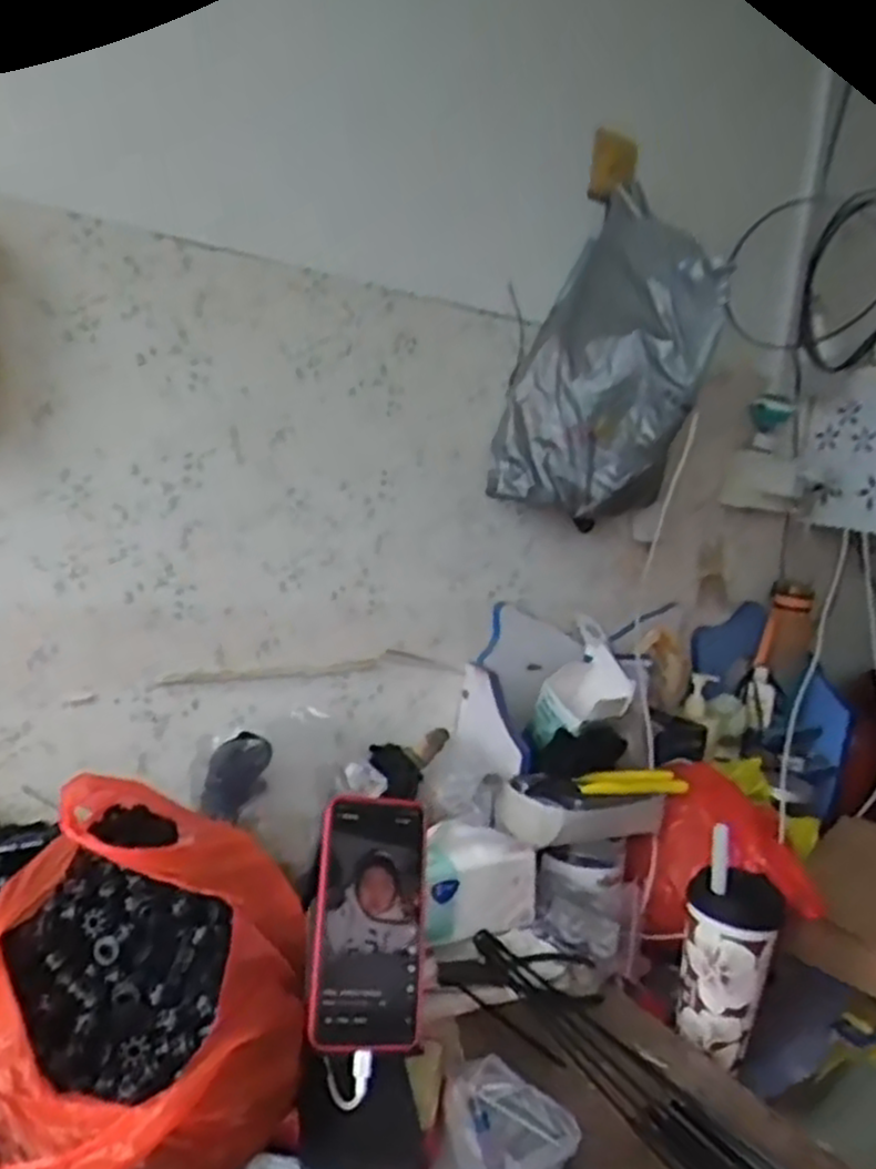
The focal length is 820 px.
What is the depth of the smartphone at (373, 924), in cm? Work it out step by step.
Opposite edges: (372, 798), (360, 1050)
Real size across the view ≈ 17.7 cm
Apparent size = √((372 - 360)² + (1050 - 798)²) = 252 px
Depth = focal length · real size / apparent size = 820 · 17.7 / 252 = 57.6 cm
